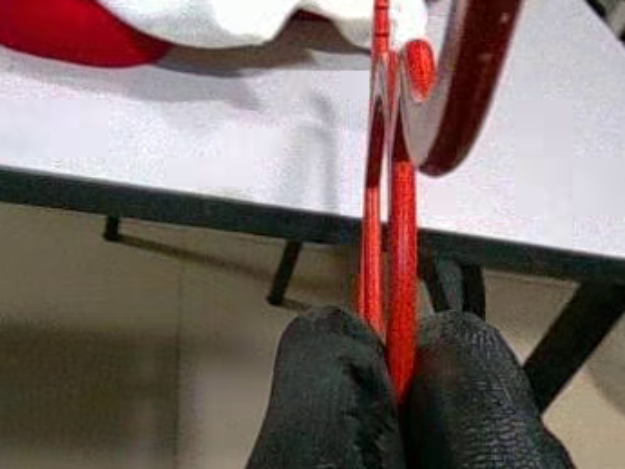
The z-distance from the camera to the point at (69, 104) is 304 millimeters.
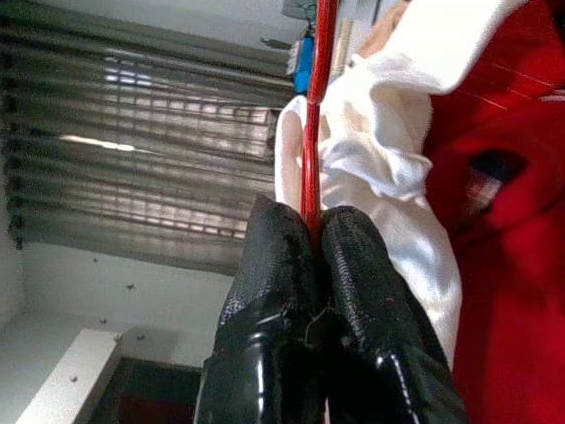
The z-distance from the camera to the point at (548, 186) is 174 millimeters.
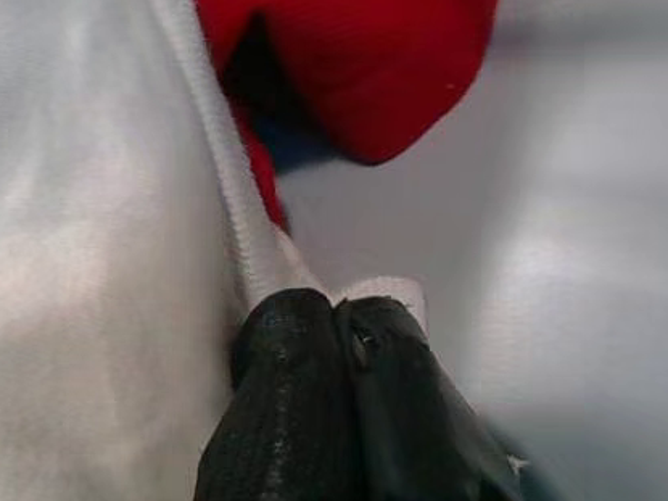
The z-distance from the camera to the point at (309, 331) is 79 millimeters.
